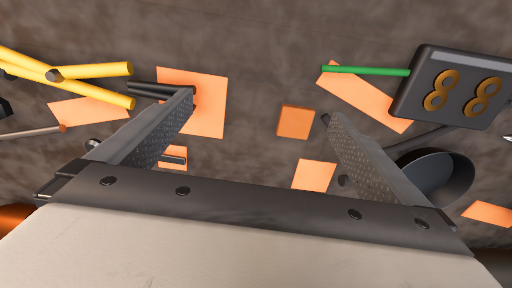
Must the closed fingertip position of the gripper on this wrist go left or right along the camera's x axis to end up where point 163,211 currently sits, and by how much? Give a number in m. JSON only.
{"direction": "left", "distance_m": 0.033}

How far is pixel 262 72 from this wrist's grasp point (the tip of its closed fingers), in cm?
19.0

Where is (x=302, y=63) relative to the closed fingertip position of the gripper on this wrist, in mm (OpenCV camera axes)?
(71, -104, 158)

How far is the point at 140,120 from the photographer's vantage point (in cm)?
13.1

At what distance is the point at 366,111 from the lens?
15.63 inches

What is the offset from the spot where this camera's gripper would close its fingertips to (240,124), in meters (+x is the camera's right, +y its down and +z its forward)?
(-0.035, -0.008, 0.215)

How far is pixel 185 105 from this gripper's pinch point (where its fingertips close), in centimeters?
6.9

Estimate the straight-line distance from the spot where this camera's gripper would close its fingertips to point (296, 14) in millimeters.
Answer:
213

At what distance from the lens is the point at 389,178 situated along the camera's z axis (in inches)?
4.64

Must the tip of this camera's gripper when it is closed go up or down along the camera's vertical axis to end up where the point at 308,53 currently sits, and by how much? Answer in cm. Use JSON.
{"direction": "up", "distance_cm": 11.7}

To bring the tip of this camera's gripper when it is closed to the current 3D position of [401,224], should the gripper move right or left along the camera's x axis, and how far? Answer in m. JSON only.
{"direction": "right", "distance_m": 0.043}

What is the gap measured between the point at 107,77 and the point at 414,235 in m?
0.46

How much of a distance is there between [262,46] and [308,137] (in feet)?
0.62

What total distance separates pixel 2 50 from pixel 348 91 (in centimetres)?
55.7

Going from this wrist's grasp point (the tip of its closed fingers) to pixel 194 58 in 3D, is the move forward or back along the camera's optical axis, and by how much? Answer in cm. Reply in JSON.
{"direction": "forward", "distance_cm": 15.7}

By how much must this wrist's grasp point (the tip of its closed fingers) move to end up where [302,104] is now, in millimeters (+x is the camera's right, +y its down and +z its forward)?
(79, -42, 193)

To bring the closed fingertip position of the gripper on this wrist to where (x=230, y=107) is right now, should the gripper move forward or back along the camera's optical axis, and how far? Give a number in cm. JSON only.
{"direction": "forward", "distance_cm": 19.8}

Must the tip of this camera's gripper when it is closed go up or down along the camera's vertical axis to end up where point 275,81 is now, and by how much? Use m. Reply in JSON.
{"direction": "up", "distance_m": 0.078}

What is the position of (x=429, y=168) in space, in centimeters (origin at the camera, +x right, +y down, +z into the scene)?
(36.2, 5.1, 45.7)

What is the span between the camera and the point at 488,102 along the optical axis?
14.19 inches
